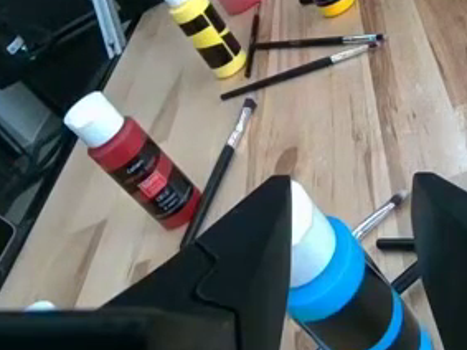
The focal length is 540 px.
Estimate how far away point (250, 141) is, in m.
0.389
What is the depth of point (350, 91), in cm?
37.2
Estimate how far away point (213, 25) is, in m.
0.451
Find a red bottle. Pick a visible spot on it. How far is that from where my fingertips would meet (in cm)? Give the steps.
Where the fingertips would meet: pixel (361, 192), depth ≈ 10.9 cm
Red bottle: pixel (127, 156), depth ≈ 31.9 cm
Ahead = object depth - fingertip depth = 31.9 - 10.9 = 21.0 cm
Right of the fingertips ≈ -11.9 cm
Down from the fingertips ≈ 1.4 cm
Total distance = √(ahead² + right² + down²) = √(21.0² + (-11.9)² + 1.4²) = 24.2 cm
